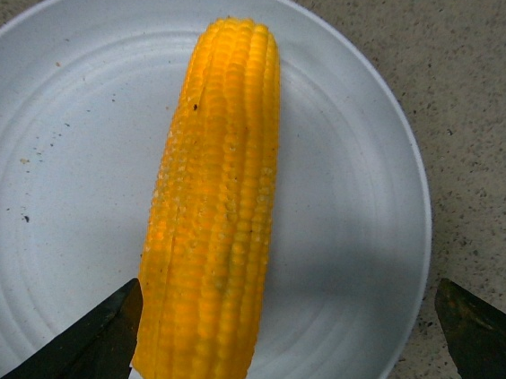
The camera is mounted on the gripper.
the plate at [73, 86] left-right relation to gripper ... left
fingers to the plate at [73, 86] forward along the tool axis ... 10.1cm
Gripper-view vertical move to the plate at [73, 86] ... up
